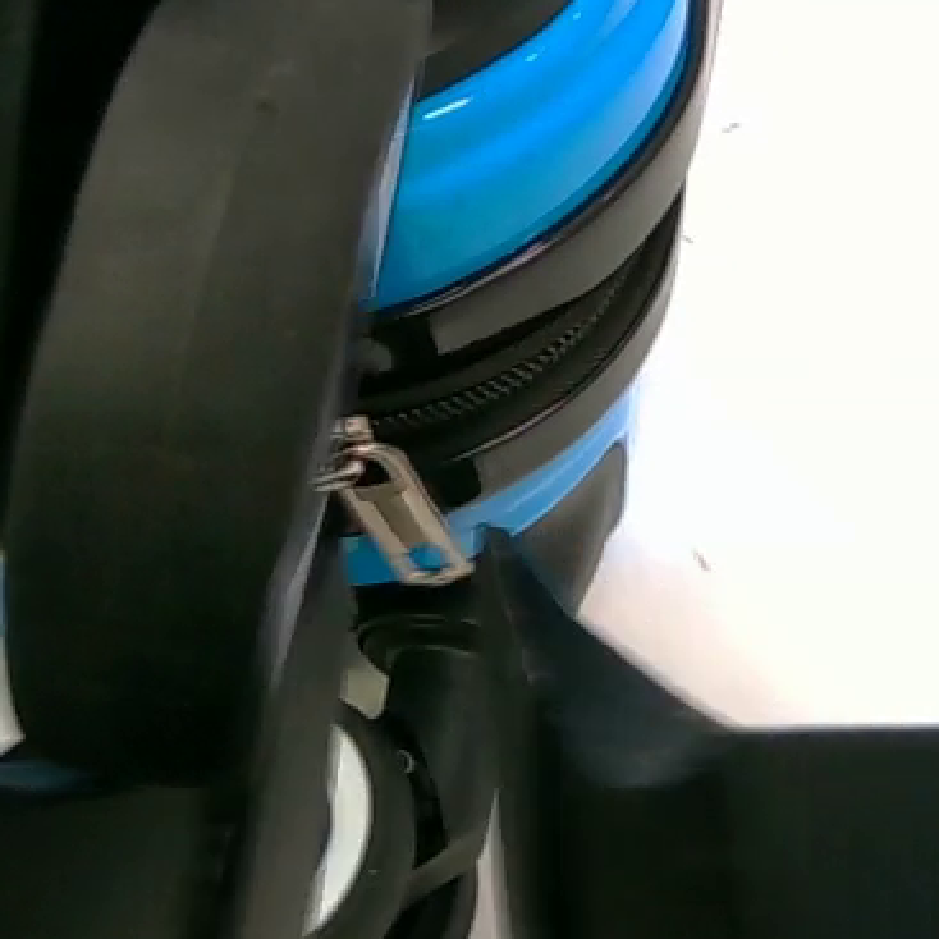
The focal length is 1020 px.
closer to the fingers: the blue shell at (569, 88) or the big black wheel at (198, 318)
blue shell
